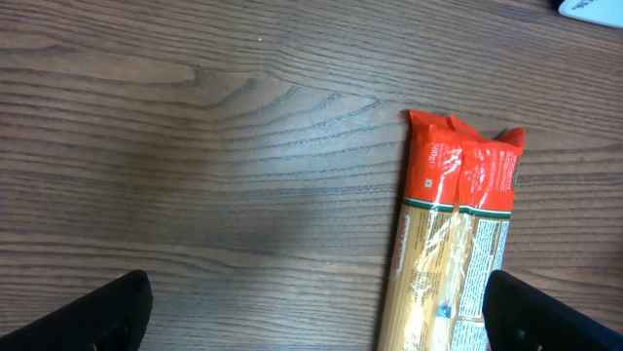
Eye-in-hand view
Query: Let me know whether pixel (391, 175) is farther from the camera than 0.6 m. (Y/N)
Result: N
Query: what depth is pixel (580, 51) at
Report lengths in metres.
Result: 0.263
Query: Give the depth of pixel (438, 159) relative to the camera. Report lengths in metres.
Result: 0.219
Query: distance from pixel (52, 202) to pixel (580, 51), in metres?
Result: 0.418
Query: Looking at this photo, what's the depth of pixel (423, 227), in metres?
Result: 0.222
